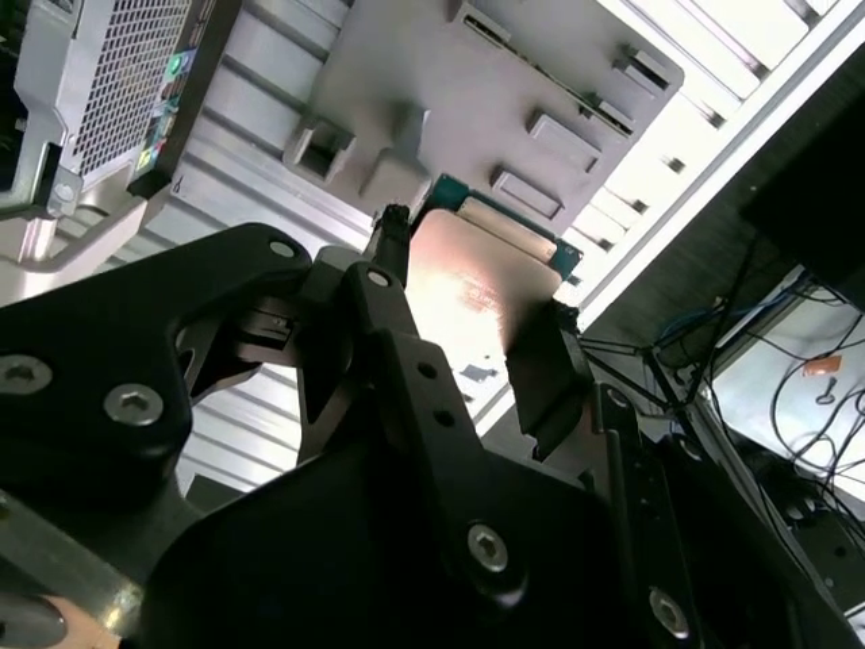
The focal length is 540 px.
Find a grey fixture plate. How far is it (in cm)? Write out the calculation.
Pixel: (400, 53)
Endpoints: (316, 88), (647, 124)
Span in the image = √((647 − 316)² + (124 − 88)²) = 333 px
Real span ≈ 23.7 cm
Distance from the camera = focal length × real span ÷ span in the image = 540 × 23.7 ÷ 333 = 38.4 cm
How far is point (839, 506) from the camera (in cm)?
174.1
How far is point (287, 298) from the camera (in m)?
0.10
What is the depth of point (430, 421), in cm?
7.6
